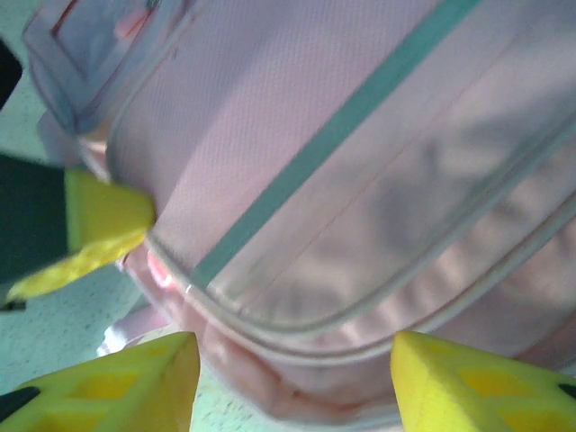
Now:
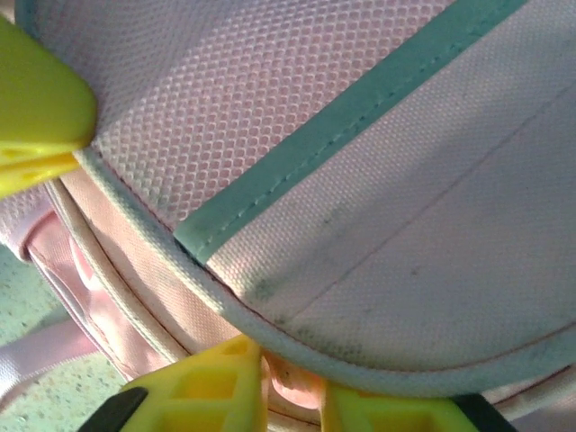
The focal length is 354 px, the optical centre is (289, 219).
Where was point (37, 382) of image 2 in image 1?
hidden
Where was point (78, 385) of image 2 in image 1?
hidden
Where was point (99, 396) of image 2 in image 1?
hidden
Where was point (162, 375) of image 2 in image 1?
on the gripper
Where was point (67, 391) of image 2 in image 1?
hidden
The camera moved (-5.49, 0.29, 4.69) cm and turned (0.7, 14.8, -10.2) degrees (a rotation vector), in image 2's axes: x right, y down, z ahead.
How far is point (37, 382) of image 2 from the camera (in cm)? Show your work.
Same point in image 1: hidden, so can't triangulate
Depth ≈ 18.9 cm
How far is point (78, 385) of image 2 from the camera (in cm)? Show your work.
Same point in image 1: hidden, so can't triangulate
Depth ≈ 18.6 cm
